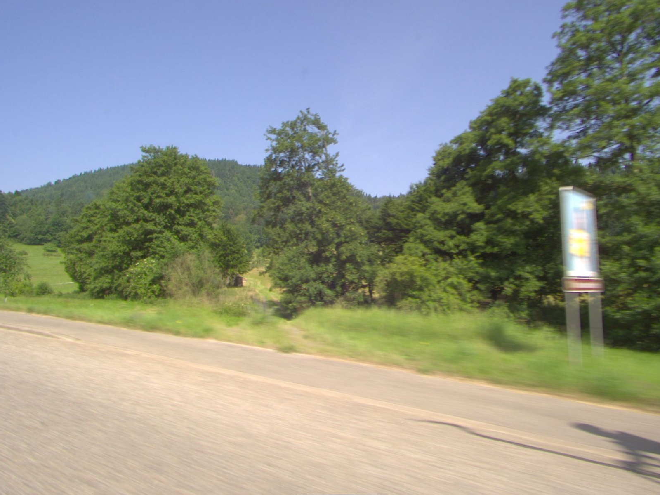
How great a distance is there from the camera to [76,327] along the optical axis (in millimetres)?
8556

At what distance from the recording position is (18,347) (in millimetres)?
6819

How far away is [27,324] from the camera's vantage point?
8598 millimetres

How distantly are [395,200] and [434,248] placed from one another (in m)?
11.4

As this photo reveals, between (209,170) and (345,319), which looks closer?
(345,319)

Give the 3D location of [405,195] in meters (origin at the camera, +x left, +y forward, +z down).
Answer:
(-6.10, 32.36, -3.98)

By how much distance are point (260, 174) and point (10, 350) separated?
3061 cm

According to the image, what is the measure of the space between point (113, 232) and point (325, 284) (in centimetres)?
3519

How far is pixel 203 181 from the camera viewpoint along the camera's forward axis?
53.2m

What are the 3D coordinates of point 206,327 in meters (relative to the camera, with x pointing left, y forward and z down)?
(2.52, 8.31, 1.57)

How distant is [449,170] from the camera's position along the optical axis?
1296 inches

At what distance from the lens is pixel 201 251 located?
1847 inches

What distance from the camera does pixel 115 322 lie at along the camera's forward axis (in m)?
9.50

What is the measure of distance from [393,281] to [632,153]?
1513 cm

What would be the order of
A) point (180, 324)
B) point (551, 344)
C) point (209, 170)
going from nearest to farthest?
1. point (180, 324)
2. point (551, 344)
3. point (209, 170)

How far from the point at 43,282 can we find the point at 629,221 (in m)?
71.9

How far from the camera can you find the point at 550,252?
2634 cm

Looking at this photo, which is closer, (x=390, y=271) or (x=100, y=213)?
(x=390, y=271)

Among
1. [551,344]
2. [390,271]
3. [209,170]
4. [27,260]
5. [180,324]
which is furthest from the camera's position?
[27,260]

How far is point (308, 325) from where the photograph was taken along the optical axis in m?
10.2

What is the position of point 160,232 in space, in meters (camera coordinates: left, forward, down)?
(21.07, 51.20, -1.84)

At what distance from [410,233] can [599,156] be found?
1260 centimetres

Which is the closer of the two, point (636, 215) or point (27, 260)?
point (636, 215)
